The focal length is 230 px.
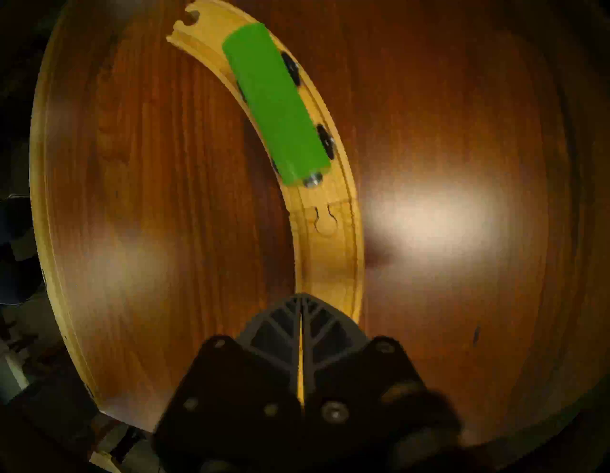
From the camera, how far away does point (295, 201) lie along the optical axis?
0.13 metres

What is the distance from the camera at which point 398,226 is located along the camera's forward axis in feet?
0.45

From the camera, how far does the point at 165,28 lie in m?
0.13

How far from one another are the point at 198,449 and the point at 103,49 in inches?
10.58

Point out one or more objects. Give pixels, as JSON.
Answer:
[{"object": "green train", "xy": [275, 102]}]

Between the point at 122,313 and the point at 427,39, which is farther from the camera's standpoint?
the point at 122,313

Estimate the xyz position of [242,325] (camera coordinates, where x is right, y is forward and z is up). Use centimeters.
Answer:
(-4.5, 16.3, -6.4)

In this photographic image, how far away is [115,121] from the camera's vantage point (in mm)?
148

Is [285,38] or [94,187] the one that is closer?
[285,38]

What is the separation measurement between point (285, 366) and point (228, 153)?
0.12m

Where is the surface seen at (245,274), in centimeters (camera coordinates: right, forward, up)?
(-4.0, 15.5, -2.6)

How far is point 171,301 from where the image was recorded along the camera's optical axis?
0.550 feet

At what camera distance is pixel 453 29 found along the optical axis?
0.361ft

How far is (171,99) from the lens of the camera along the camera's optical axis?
14.0cm

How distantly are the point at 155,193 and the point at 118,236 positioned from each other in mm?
52

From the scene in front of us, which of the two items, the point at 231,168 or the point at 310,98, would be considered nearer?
the point at 310,98

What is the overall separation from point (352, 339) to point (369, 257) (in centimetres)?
7.0

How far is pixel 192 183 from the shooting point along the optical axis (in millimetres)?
148
